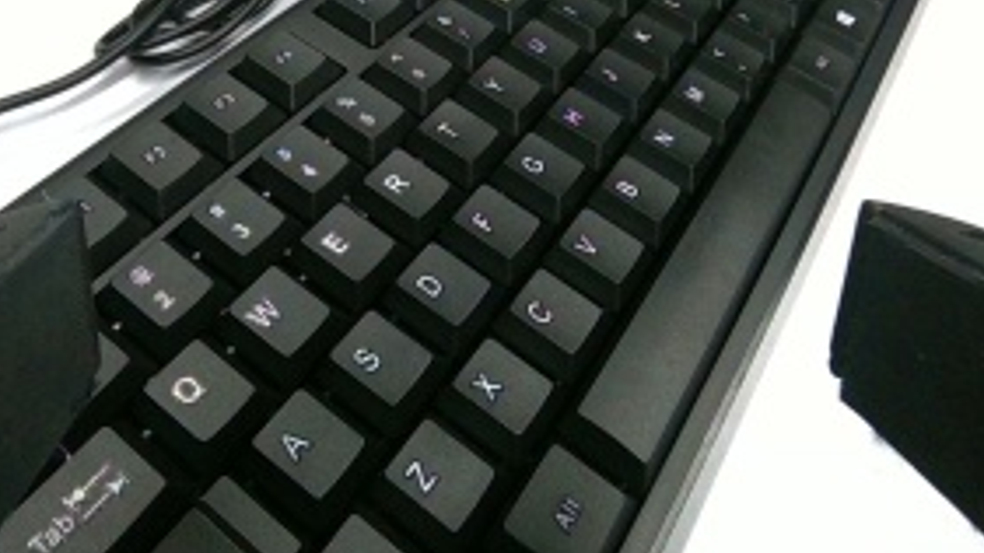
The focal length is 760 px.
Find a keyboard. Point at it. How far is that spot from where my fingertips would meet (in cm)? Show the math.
Where the fingertips would meet: at (460, 225), depth ≈ 11.4 cm
Keyboard: at (453, 211), depth ≈ 15.9 cm
Forward = object depth - fingertip depth = 15.9 - 11.4 = 4.5 cm
Right of the fingertips ≈ 0.2 cm
Down from the fingertips ≈ 0.0 cm
Straight-line distance = √(forward² + right² + down²) = √(4.5² + 0.2² + 0.0²) = 4.5 cm
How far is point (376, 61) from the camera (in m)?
0.18
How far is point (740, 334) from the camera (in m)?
0.15
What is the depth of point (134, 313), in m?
0.13
